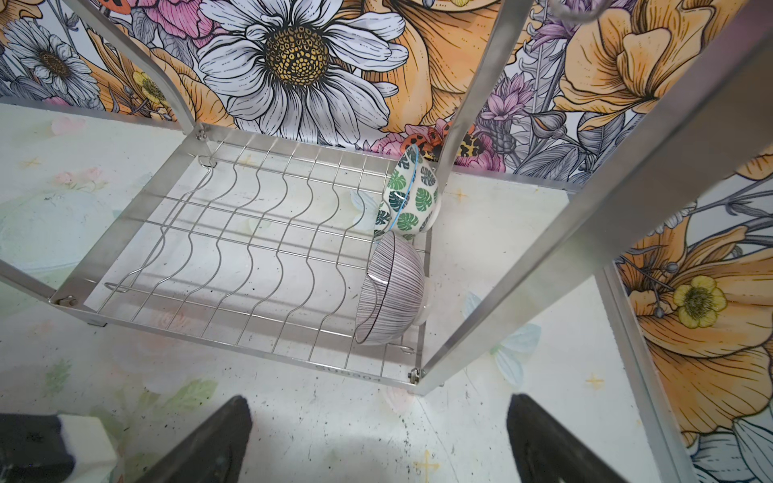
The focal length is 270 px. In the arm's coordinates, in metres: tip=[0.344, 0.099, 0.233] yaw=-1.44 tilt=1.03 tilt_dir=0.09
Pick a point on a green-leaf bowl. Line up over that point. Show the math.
Green-leaf bowl: at (411, 197)
Where the gripper would land: (361, 429)
Gap right in the image ≈ 0.045 m
Gap up in the image ≈ 0.195 m
Image right, in the arm's axes = (cos(yaw), sin(yaw)) = (cos(-1.44), sin(-1.44)) = (0.130, -0.991)
Image up, in the arm's axes = (-sin(yaw), cos(yaw)) = (0.991, 0.130)
Move = gap right × image right + gap up × image up = 0.045 × (0.130, -0.991) + 0.195 × (0.991, 0.130) = (0.199, -0.019) m
Target = tip + move = (0.344, 0.099) + (0.199, -0.019) = (0.543, 0.080) m
Length of the move = √(0.199² + (-0.019)²) = 0.200 m
Already lined up (within 0.02 m)? 0.200 ≥ 0.02, so no
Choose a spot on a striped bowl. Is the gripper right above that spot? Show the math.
Striped bowl: at (391, 292)
Where the gripper would land: (361, 429)
Gap right in the image ≈ 0.020 m
Gap up in the image ≈ 0.089 m
Image right, in the arm's axes = (cos(yaw), sin(yaw)) = (cos(-1.44), sin(-1.44)) = (0.130, -0.991)
Image up, in the arm's axes = (-sin(yaw), cos(yaw)) = (0.991, 0.130)
Move = gap right × image right + gap up × image up = 0.020 × (0.130, -0.991) + 0.089 × (0.991, 0.130) = (0.091, -0.008) m
Target = tip + move = (0.344, 0.099) + (0.091, -0.008) = (0.435, 0.091) m
Length of the move = √(0.091² + (-0.008)²) = 0.091 m
Lined up (within 0.02 m)? 0.091 ≥ 0.02, so no
